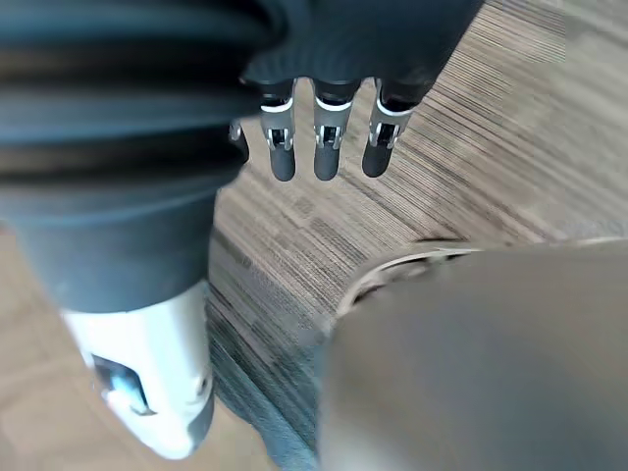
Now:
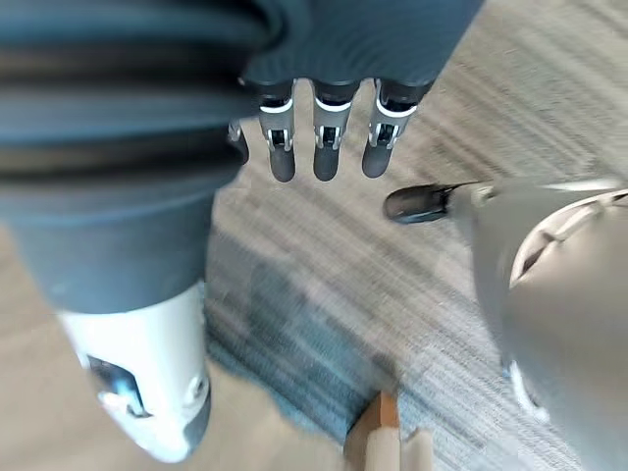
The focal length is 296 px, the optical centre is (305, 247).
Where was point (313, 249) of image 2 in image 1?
[330, 292]
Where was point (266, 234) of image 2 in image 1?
[289, 272]
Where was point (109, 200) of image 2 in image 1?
on the gripper
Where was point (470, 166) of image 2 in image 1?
[498, 223]
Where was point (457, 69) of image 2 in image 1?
[488, 122]
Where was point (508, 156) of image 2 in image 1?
[544, 215]
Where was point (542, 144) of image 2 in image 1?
[586, 205]
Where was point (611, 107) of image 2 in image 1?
out of view
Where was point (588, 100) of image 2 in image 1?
out of view
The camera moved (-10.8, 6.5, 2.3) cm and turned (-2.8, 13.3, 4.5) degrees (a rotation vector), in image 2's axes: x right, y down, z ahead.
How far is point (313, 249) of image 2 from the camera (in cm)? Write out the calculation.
Match in image 1: (330, 292)
Lens distortion: small
Corrected for the turn = (330, 292) rotated by (2.8, -13.3, -4.5) degrees = (264, 278)
Disparity in x = 264 - 313 = -49 px
Pixels from centre = 264 - 305 = -41 px
Depth = (focal length · move right - pixels from centre · move ahead) / disparity = (296 · (-10.8) - (-41) · 2.3) / (-49) = (-3196.8 - (-94.3)) / (-49) = -3102.5 / (-49) = 63.3 cm
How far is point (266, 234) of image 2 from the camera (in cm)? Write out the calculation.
Match in image 1: (289, 272)
Lens distortion: small
Corrected for the turn = (289, 272) rotated by (2.8, -13.3, -4.5) degrees = (220, 262)
Disparity in x = 220 - 266 = -46 px
Pixels from centre = 220 - 305 = -85 px
Depth = (focal length · move right - pixels from centre · move ahead) / disparity = (296 · (-10.8) - (-85) · 2.3) / (-46) = (-3196.8 - (-195.5)) / (-46) = -3001.3 / (-46) = 65.2 cm
